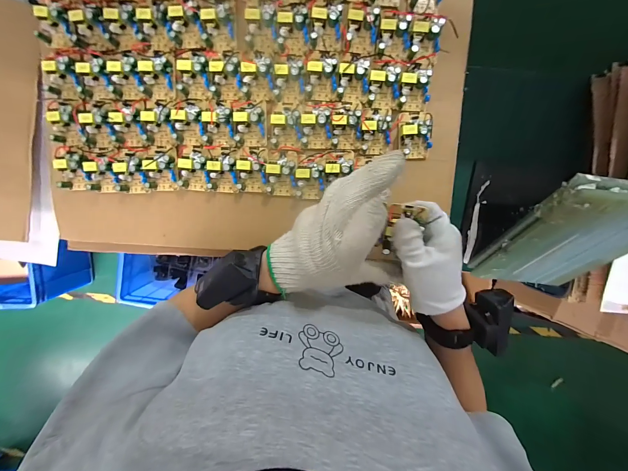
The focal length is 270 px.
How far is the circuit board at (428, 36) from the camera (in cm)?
30.1
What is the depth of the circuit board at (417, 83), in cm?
30.7
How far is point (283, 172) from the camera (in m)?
0.316
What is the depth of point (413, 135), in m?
0.308
